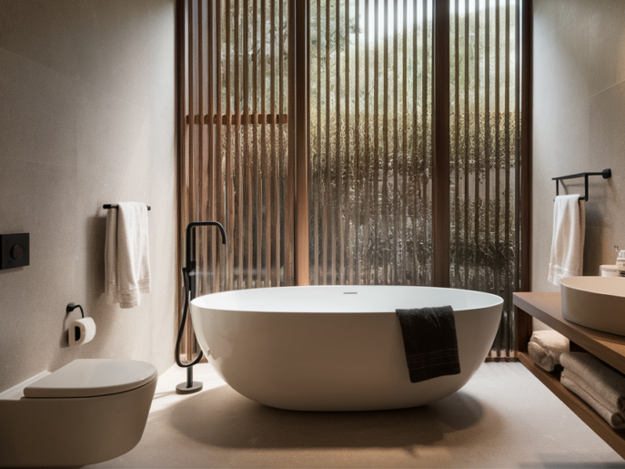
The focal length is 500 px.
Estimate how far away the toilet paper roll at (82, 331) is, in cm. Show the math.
Edge pixels: (82, 317), (82, 344)
Real size ~ 12.7 cm
Size in the image = 344 - 317 = 27 px
Depth = focal length * real size / size in the image = 500 * 12.7 / 27 = 235.2 cm
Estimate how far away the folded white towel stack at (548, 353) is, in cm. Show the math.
Edge pixels: (550, 329), (550, 372)
Real size ~ 18.0 cm
Size in the image = 372 - 329 = 43 px
Depth = focal length * real size / size in the image = 500 * 18.0 / 43 = 209.3 cm
